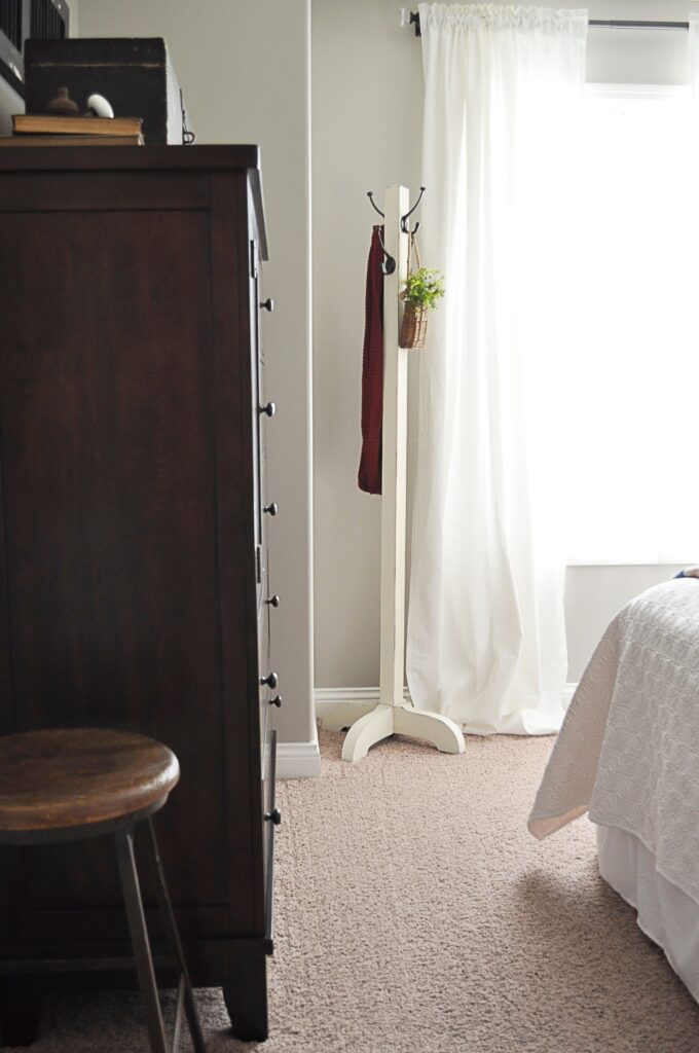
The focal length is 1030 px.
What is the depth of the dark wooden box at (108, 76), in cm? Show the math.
Edge pixels: (24, 91), (180, 91)
Physical size ≈ 27.4 cm
Size in pixels = 180 - 24 = 156 px
Depth = focal length · physical size / size in pixels = 1030 · 27.4 / 156 = 180.9 cm
